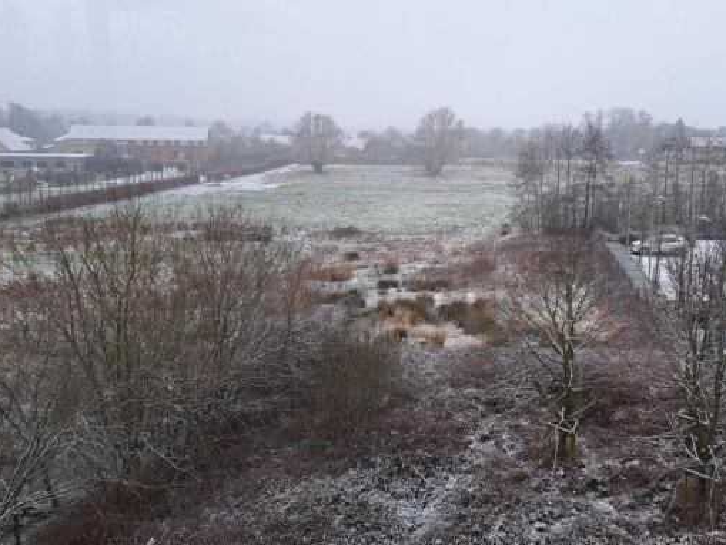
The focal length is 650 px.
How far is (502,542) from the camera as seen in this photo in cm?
974

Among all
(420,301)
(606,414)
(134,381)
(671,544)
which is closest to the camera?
(671,544)

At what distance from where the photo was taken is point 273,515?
10760 mm

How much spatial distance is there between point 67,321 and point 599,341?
12.8 metres

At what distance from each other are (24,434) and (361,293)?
634 inches

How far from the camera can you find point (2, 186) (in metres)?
53.8

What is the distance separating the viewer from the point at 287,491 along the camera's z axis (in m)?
11.4

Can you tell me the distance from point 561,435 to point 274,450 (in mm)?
5550

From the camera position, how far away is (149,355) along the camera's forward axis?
11.4 metres

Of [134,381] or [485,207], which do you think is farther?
[485,207]

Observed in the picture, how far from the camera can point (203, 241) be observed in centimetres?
1410

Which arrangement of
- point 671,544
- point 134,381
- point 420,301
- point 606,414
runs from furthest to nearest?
point 420,301 > point 606,414 > point 134,381 > point 671,544

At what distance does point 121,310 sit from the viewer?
11.2 metres

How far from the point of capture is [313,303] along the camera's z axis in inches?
657

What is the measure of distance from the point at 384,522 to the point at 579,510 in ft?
10.4

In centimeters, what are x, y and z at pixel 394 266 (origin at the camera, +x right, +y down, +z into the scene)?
(143, -29, 2932)

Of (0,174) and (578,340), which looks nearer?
(578,340)

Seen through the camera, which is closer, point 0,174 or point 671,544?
point 671,544

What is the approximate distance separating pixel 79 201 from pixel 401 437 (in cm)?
3148

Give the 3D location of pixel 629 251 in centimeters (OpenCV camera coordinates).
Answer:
(1254, -97, 2981)

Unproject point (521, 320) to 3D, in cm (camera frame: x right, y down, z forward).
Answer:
(382, 115, 1546)

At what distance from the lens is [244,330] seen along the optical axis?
13410mm

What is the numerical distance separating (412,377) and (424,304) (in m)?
7.28
